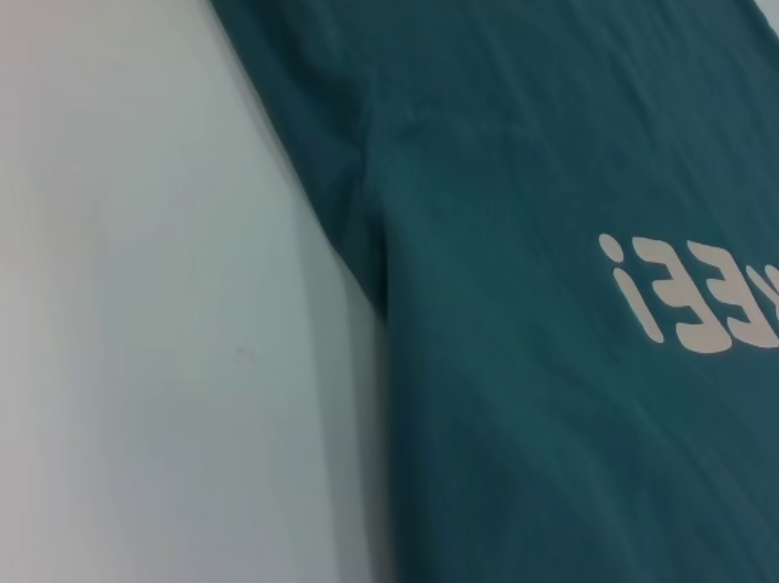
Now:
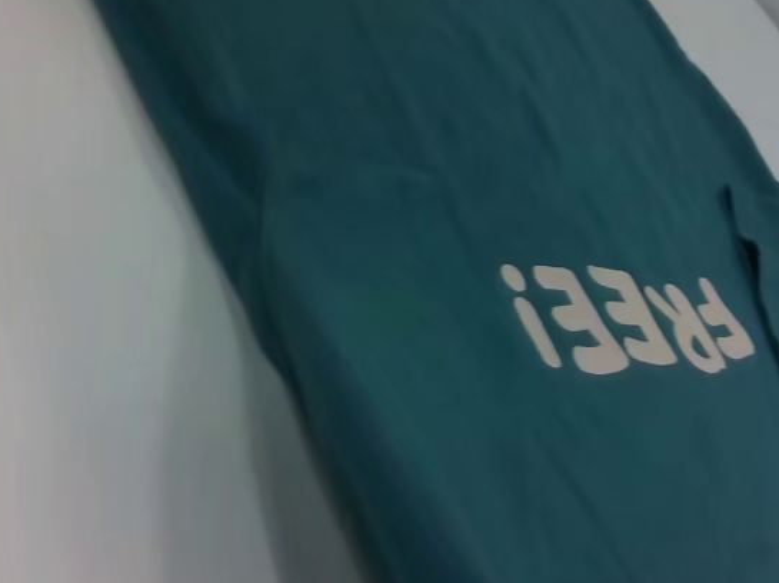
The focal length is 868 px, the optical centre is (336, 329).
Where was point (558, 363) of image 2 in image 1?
[661, 339]
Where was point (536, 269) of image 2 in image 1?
[635, 240]
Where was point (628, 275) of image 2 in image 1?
[727, 253]
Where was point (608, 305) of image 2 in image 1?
[708, 282]
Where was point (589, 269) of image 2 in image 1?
[688, 244]
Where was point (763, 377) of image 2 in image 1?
out of view
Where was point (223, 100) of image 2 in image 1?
[316, 45]
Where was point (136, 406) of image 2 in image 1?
[231, 353]
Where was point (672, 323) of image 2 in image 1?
[773, 306]
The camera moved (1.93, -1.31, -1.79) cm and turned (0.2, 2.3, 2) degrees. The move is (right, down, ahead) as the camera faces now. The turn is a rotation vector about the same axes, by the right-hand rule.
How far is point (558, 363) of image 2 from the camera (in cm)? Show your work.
Match in image 1: (661, 339)
Lens distortion: small
With the camera's turn undone = (661, 339) rotated by (-0.2, -2.3, -2) degrees = (622, 331)
Parallax in x = 622 - 558 = 64 px
Pixels from centre = 622 - 336 = 286 px
Depth = (focal length × move right - pixels from centre × move ahead) / parallax = (868 × 1.93 - 286 × (-1.79)) / 64 = (1675.24 - (-511.94)) / 64 = 2187.18 / 64 = 34.2 cm
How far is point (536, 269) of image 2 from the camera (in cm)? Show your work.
Match in image 1: (635, 240)
Lens distortion: small
With the camera's turn undone = (635, 240) rotated by (-0.2, -2.3, -2) degrees = (593, 235)
Parallax in x = 593 - 536 = 57 px
Pixels from centre = 593 - 336 = 257 px
Depth = (focal length × move right - pixels from centre × move ahead) / parallax = (868 × 1.93 - 257 × (-1.79)) / 57 = (1675.24 - (-460.03)) / 57 = 2135.27 / 57 = 37.5 cm
